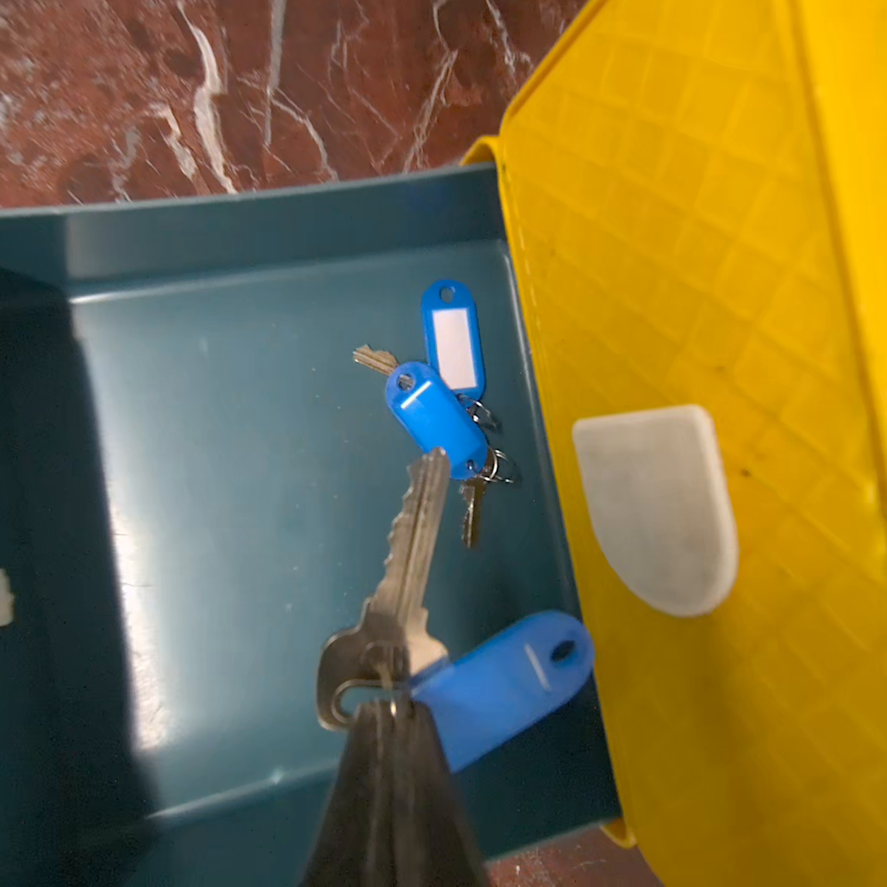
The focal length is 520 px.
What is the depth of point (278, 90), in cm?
28.0
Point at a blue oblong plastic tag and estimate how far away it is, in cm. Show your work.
Position in the image: (449, 308)
Edge pixels: (446, 279), (458, 393)
Apparent size = sqrt((458 - 446)**2 + (393 - 279)**2) = 115 px
Physical size ~ 4.3 cm
Distance from the camera = focal length * physical size / apparent size = 520 * 4.3 / 115 = 19.4 cm
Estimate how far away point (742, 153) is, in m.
0.080
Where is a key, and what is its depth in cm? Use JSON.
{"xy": [387, 649], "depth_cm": 10.3}
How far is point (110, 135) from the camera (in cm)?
25.2
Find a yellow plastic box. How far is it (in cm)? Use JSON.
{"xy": [820, 159], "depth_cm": 7.4}
